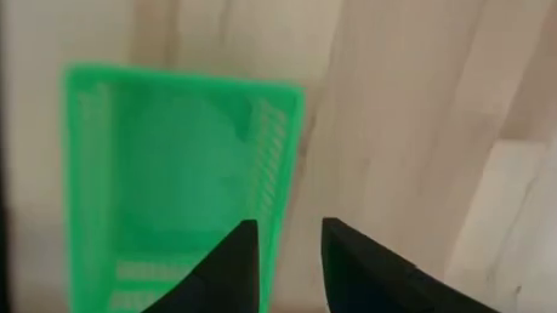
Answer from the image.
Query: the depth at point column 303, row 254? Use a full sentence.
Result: Seen from the camera, point column 303, row 254 lies at a depth of 0.29 m.
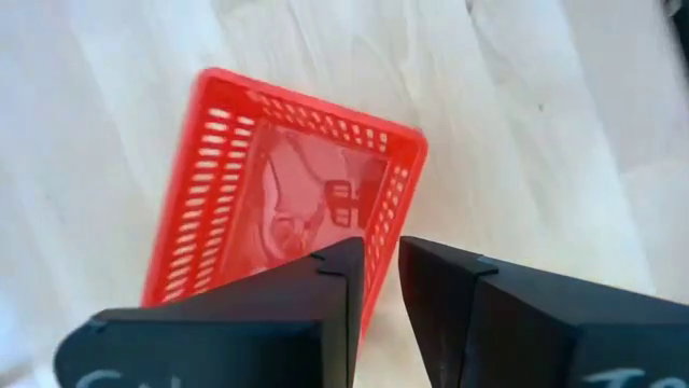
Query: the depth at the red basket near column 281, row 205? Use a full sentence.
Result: Seen from the camera, the red basket near column 281, row 205 lies at a depth of 0.22 m.
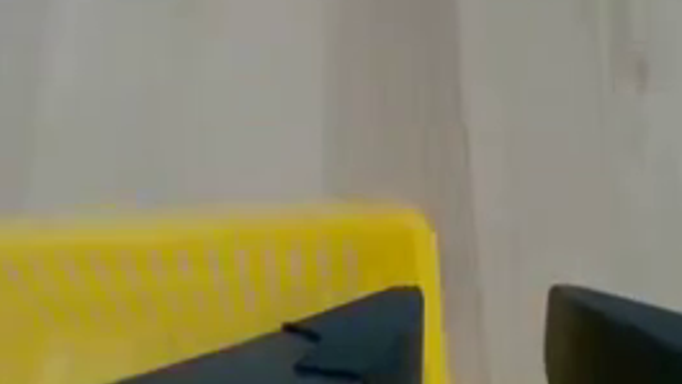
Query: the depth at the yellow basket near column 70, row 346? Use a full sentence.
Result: Seen from the camera, the yellow basket near column 70, row 346 lies at a depth of 0.26 m.
